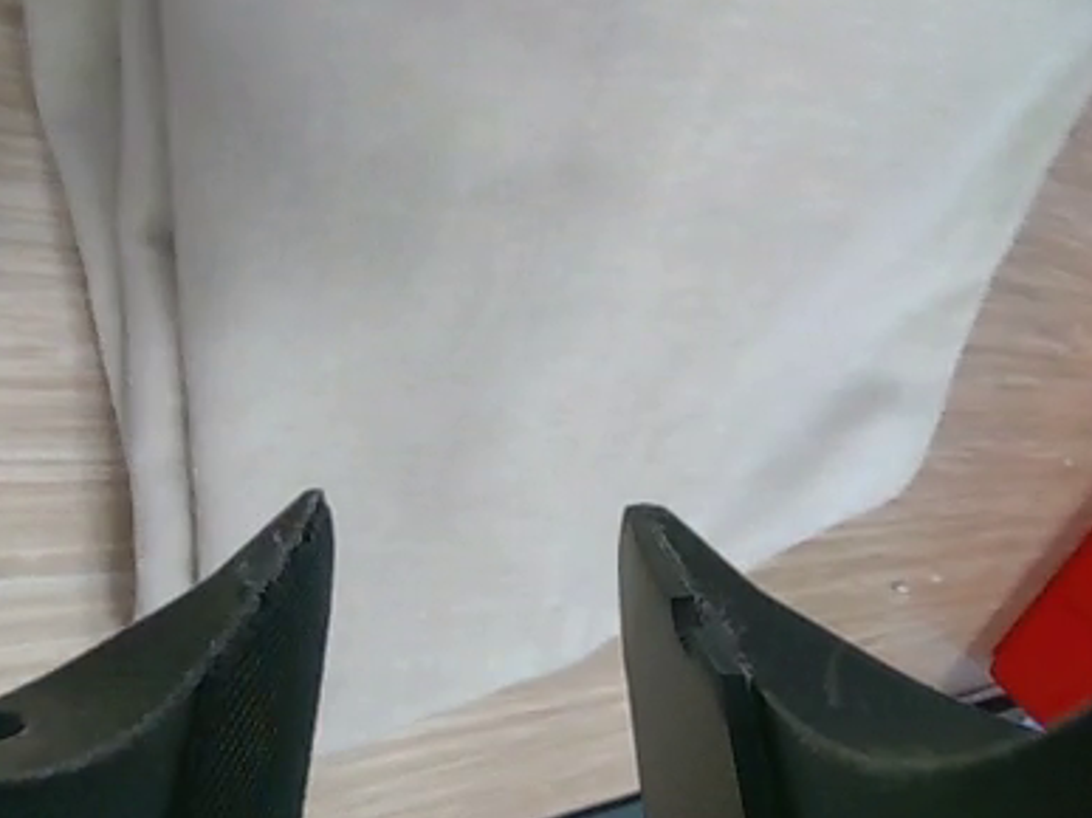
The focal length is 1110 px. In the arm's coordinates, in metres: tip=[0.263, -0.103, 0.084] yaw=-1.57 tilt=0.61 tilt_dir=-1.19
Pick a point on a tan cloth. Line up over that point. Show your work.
Tan cloth: at (565, 94)
Where the gripper would land: (293, 310)
Offset right in the image ≈ 0.053 m
Offset up in the image ≈ 0.028 m
Image right, in the arm's axes = (cos(yaw), sin(yaw)) = (cos(-1.57), sin(-1.57)) = (0.001, -1.000)
Image up, in the arm's axes = (-sin(yaw), cos(yaw)) = (1.000, 0.001)
Move = offset right × image right + offset up × image up = 0.053 × (0.001, -1.000) + 0.028 × (1.000, 0.001) = (0.028, -0.053) m
Target = tip + move = (0.263, -0.103) + (0.028, -0.053) = (0.291, -0.156) m
Distance to move = √(0.028² + (-0.053)²) = 0.060 m
Lined up before moving (within 0.02 m)? 0.060 ≥ 0.02, so no
